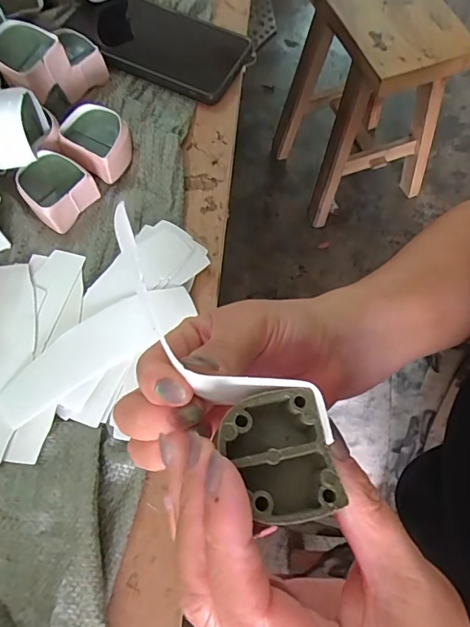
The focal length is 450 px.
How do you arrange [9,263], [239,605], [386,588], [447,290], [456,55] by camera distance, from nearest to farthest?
[239,605] < [386,588] < [447,290] < [9,263] < [456,55]

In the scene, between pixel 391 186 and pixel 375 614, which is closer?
pixel 375 614

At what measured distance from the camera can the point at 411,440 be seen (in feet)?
1.234

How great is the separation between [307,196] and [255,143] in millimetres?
211

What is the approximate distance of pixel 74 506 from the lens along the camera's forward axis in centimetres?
25.2

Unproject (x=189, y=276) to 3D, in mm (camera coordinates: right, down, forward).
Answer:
(-32, -25, 312)

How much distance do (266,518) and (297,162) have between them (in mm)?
1291

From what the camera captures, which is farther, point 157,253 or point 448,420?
point 448,420

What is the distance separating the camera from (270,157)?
1230 millimetres

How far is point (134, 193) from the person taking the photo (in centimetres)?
34.3

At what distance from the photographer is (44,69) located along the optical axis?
0.343 meters

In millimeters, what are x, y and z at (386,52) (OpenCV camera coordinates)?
(260, -447, 768)

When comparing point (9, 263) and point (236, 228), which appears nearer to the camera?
point (9, 263)

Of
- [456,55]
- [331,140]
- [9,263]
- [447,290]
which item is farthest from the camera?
[331,140]

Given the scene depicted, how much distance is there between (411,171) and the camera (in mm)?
1162

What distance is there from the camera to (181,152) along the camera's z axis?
35.6 centimetres

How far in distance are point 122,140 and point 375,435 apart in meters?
0.324

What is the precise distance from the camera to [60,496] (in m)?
0.260

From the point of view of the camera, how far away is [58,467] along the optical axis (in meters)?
0.270

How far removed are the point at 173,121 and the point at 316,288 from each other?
794mm

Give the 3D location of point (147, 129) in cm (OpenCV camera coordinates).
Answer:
(-7.0, -14.8, 36.0)

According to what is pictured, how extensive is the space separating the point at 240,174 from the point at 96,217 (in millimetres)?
891

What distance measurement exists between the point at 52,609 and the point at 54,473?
0.069m
